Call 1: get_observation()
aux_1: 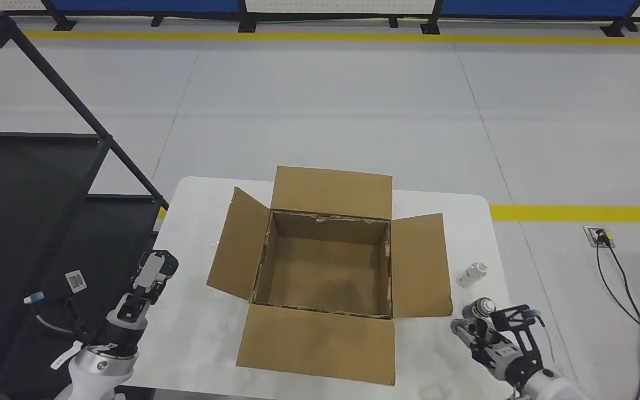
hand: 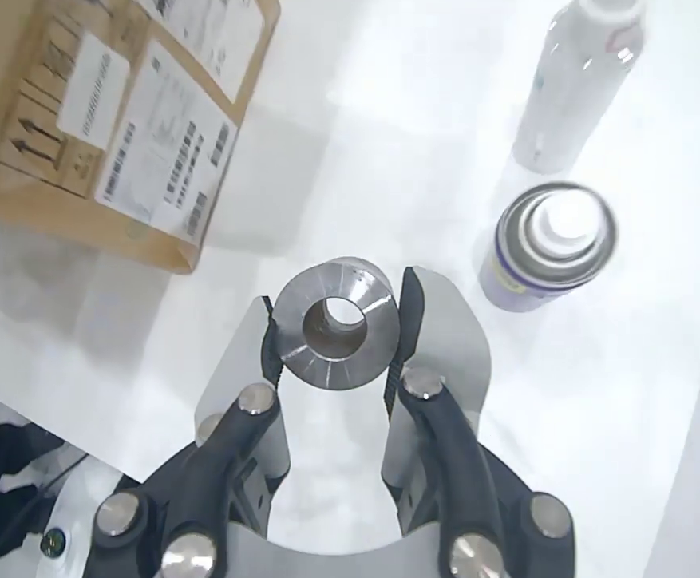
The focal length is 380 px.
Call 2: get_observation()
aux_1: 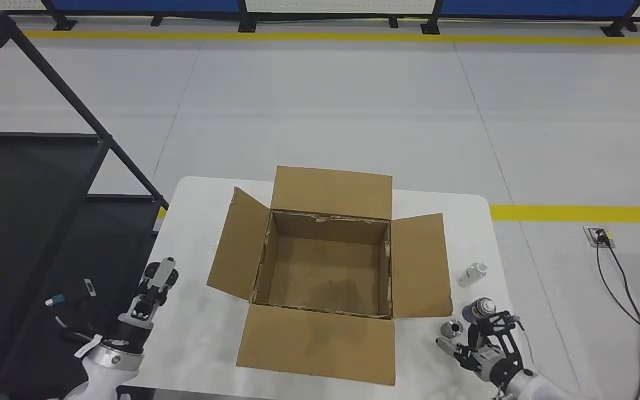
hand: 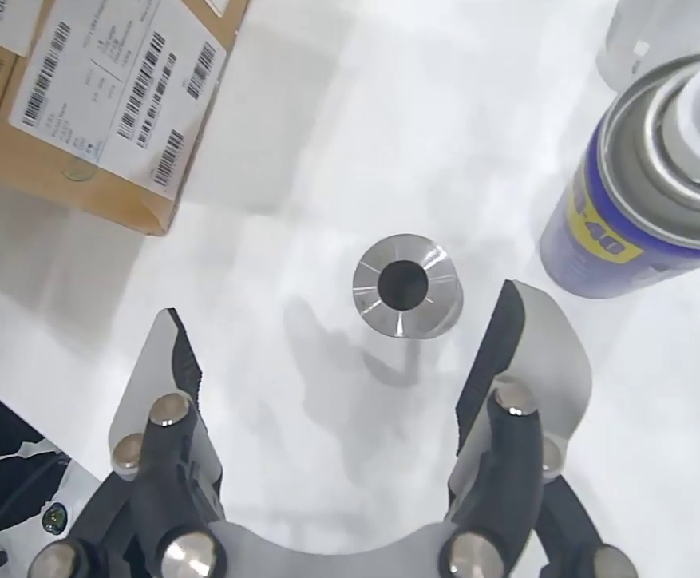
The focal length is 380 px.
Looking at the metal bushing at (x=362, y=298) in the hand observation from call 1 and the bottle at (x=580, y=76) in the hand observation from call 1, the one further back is the bottle.
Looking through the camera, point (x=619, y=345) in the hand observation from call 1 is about 23 cm away.
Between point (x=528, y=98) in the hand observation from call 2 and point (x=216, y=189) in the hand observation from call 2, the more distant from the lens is point (x=216, y=189) in the hand observation from call 2.
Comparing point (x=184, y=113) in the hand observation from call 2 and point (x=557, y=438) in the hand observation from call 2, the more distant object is point (x=184, y=113) in the hand observation from call 2.
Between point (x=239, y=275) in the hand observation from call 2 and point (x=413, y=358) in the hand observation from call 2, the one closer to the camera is point (x=413, y=358) in the hand observation from call 2.
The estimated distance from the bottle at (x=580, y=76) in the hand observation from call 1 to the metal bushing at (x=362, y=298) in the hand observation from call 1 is 14 cm.
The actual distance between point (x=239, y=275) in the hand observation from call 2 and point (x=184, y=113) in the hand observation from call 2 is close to 10 cm.
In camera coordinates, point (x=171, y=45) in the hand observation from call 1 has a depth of 22 cm.
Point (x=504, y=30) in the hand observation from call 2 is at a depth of 19 cm.
